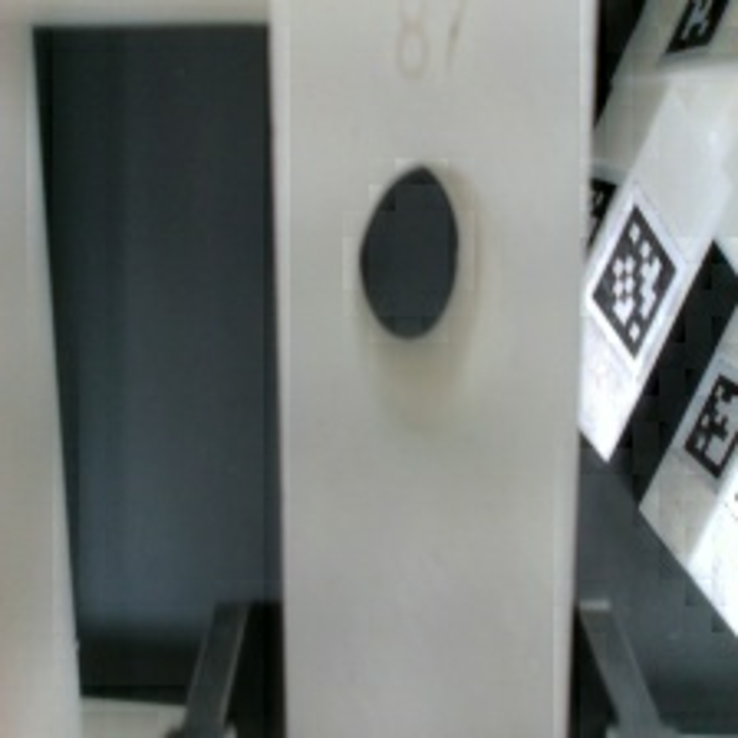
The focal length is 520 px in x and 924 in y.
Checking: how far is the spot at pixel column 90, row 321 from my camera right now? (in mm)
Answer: 183mm
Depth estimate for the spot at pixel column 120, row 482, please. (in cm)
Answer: 19.1cm
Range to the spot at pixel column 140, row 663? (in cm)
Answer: 19.9cm
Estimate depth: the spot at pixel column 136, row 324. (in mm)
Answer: 184mm
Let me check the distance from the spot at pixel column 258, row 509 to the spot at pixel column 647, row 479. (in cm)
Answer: 14.9cm
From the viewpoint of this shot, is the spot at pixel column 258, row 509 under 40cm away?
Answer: Yes
